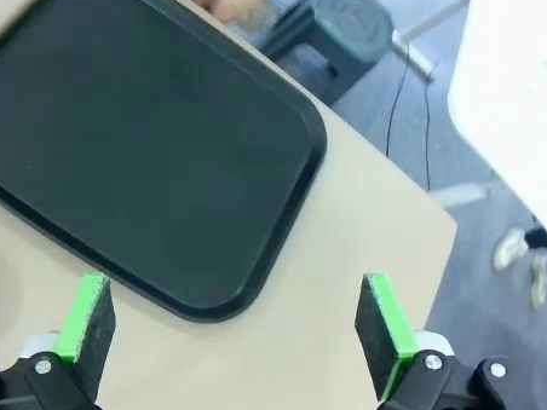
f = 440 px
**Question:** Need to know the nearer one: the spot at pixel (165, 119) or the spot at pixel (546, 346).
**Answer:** spot at pixel (165, 119)

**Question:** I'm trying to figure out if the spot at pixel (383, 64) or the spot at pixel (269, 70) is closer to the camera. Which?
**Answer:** spot at pixel (269, 70)

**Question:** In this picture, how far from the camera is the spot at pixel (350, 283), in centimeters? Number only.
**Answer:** 47.3

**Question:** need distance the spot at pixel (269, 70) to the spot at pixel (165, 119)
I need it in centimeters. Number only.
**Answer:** 12.9

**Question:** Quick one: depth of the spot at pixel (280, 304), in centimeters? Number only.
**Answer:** 43.1

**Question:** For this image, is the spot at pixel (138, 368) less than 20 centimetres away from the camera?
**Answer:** no

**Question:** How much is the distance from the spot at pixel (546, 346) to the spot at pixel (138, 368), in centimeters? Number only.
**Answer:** 243.1

